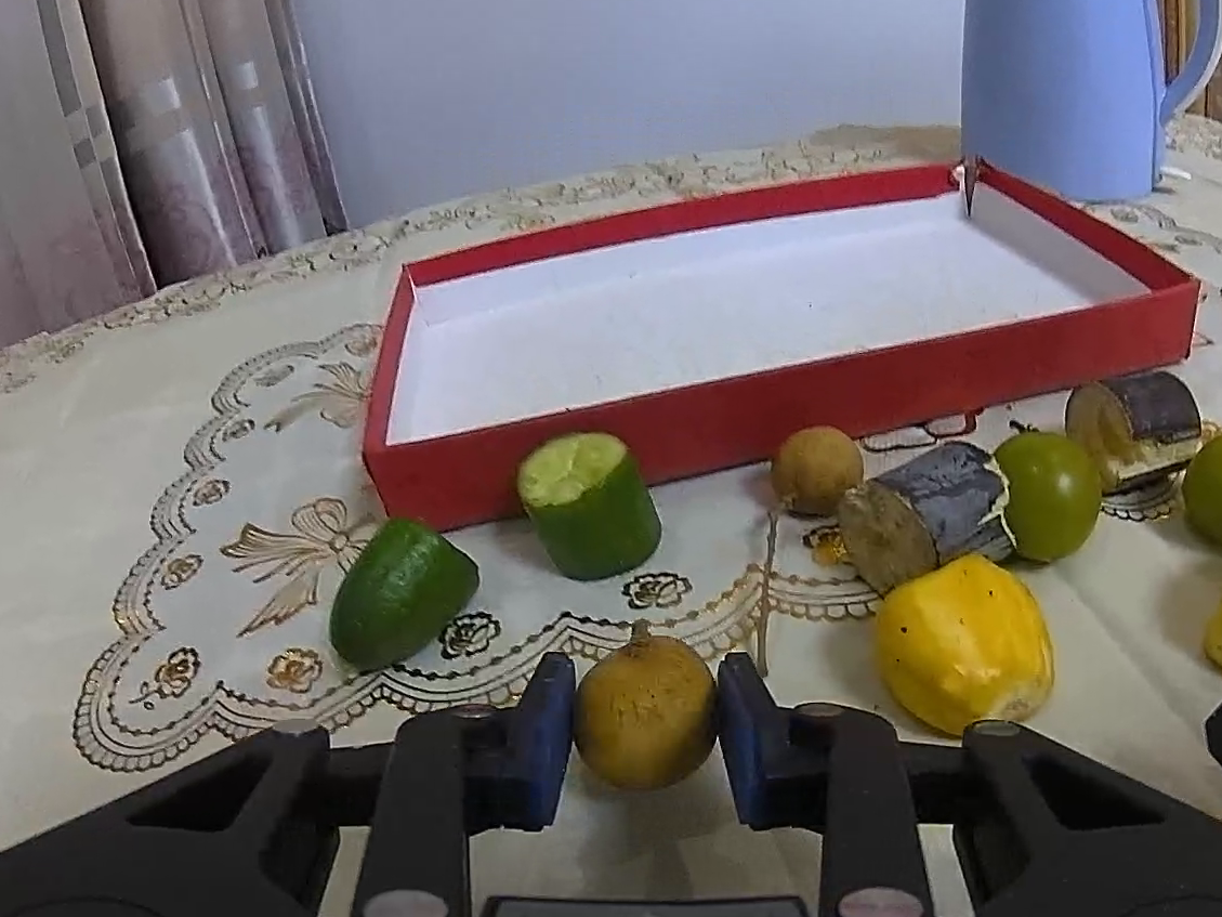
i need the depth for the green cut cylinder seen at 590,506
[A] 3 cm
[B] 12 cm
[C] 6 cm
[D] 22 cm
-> [D]
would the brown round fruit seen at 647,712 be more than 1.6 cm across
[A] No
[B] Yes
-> [B]
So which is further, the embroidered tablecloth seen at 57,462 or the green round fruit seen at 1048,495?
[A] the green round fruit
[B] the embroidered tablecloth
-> [B]
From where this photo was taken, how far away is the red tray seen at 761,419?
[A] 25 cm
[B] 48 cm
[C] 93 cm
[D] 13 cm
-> [A]
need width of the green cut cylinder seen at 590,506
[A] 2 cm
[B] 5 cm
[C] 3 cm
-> [C]
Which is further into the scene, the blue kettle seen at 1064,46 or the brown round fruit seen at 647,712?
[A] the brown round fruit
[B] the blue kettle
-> [B]
